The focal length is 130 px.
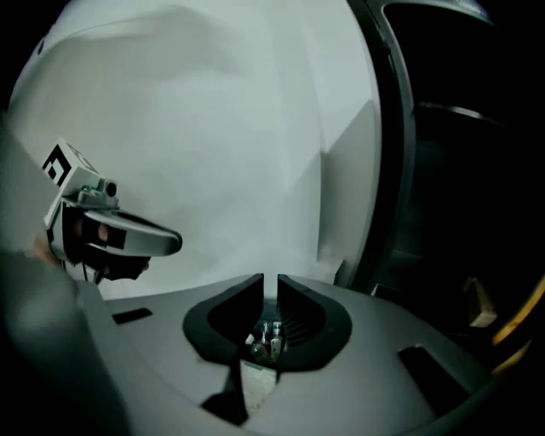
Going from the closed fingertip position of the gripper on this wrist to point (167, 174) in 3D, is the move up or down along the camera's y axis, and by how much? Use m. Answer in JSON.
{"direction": "up", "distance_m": 0.143}

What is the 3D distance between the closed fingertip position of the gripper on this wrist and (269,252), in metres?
0.44

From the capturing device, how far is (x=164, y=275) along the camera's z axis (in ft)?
0.83

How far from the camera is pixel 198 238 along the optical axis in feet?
1.03

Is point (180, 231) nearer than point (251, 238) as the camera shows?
Yes

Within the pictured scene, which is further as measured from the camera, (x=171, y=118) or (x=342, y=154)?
(x=342, y=154)

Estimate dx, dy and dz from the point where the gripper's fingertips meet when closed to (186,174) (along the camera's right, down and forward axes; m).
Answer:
(-0.196, -0.148, 0.160)

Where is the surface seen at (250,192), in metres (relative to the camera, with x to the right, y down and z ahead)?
(-0.070, -0.070, 0.415)

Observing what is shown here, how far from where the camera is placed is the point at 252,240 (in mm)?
455

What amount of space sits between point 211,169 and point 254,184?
0.15 m

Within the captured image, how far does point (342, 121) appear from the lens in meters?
0.36

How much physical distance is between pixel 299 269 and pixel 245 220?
0.41 metres

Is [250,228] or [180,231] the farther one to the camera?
[250,228]

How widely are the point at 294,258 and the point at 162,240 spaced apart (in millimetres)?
610

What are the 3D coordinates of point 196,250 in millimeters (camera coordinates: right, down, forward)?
(-206, 100, 313)

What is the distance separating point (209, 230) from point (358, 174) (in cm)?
52.1

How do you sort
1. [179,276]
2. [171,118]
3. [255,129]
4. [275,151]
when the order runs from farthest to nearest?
1. [275,151]
2. [255,129]
3. [179,276]
4. [171,118]

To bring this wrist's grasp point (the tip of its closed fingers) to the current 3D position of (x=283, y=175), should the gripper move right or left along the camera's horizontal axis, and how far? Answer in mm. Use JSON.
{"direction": "right", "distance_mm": 52}

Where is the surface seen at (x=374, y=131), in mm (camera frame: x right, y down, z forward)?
(332, -269, 309)

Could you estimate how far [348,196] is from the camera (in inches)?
17.63

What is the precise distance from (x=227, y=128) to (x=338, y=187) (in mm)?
435

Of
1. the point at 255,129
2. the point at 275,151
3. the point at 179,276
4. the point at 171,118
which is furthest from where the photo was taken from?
the point at 275,151

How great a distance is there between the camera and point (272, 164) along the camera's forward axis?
0.46 meters

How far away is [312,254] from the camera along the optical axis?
56.3 centimetres

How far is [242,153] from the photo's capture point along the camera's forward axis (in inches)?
14.35

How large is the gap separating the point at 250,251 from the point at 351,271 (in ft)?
1.58

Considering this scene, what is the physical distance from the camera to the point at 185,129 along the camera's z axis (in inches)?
9.37
